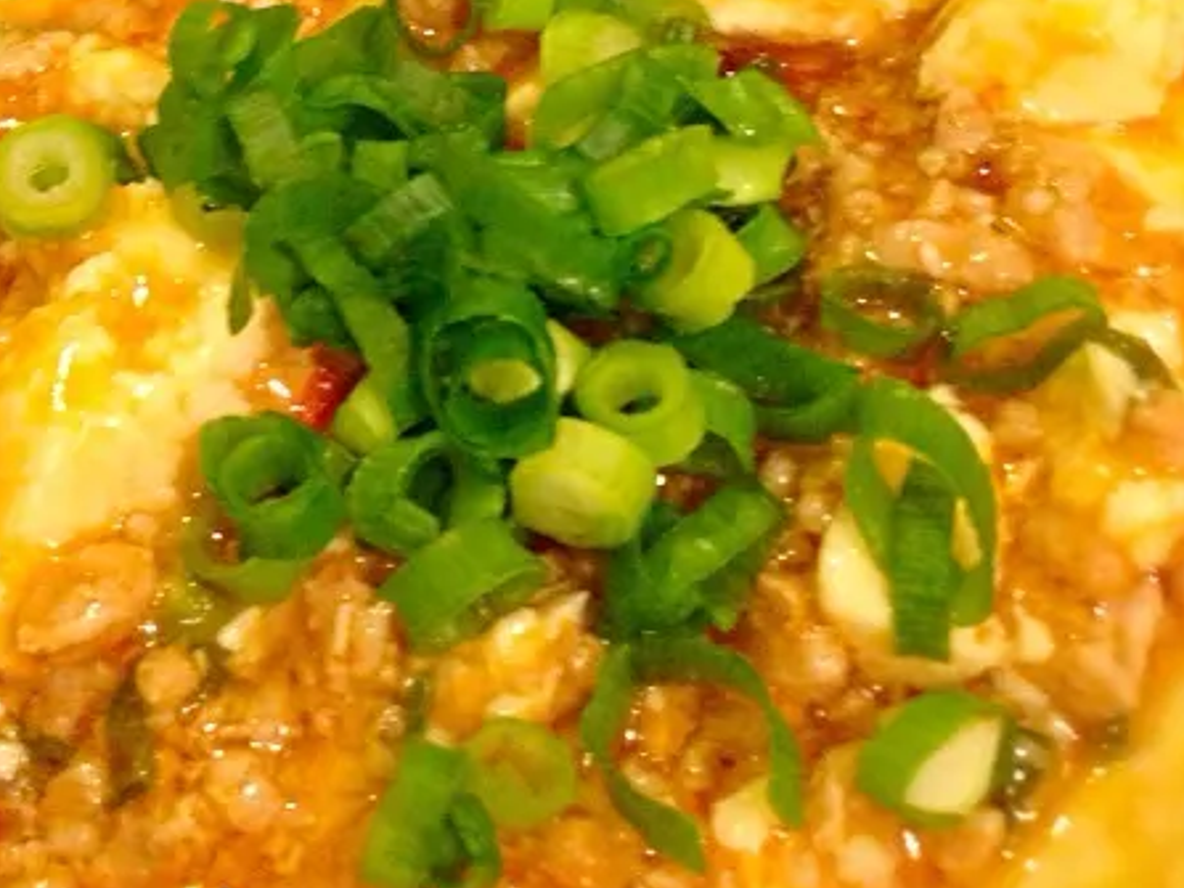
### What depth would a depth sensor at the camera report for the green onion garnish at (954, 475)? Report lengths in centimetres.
22.0

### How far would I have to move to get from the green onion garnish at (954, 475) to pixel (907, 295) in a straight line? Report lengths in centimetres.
1.6

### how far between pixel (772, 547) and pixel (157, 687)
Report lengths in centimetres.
4.1

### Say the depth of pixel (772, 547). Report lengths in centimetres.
22.5

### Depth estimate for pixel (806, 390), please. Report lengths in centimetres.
22.7

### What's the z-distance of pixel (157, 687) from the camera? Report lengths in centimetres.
22.4

